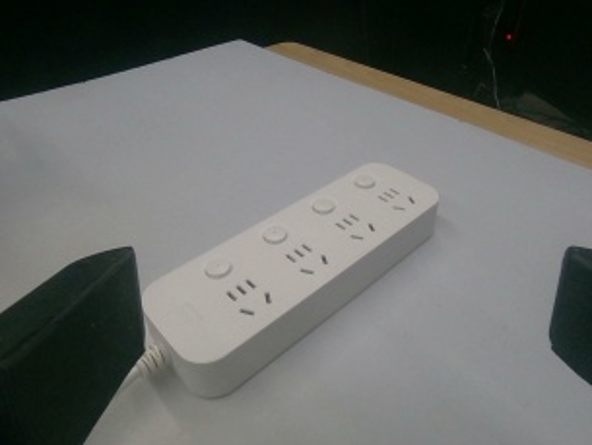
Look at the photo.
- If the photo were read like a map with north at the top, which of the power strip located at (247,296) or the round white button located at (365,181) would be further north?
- the round white button
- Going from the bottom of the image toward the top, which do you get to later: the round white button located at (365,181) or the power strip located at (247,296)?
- the round white button
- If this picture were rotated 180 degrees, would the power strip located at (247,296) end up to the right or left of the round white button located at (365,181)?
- right
